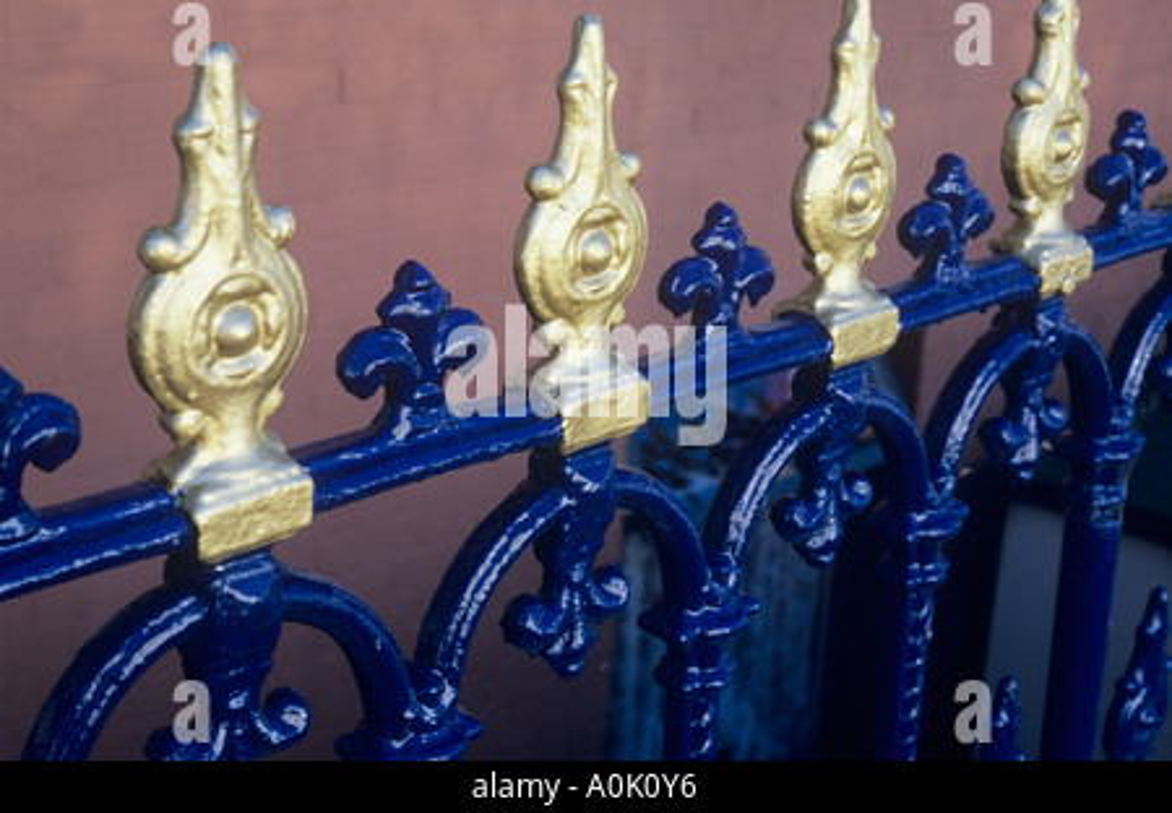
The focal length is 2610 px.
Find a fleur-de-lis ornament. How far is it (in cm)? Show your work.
Pixel: (222, 327)
Edge pixels: (212, 50), (233, 551)
Span in pixels = √((233 - 212)² + (551 - 50)²) = 501 px
True span ≈ 20.0 cm
Depth = focal length · true span / span in pixels = 2610 · 20.0 / 501 = 104.2 cm
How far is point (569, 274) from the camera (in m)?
1.153
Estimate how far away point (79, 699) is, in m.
1.050
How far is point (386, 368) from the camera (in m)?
1.104
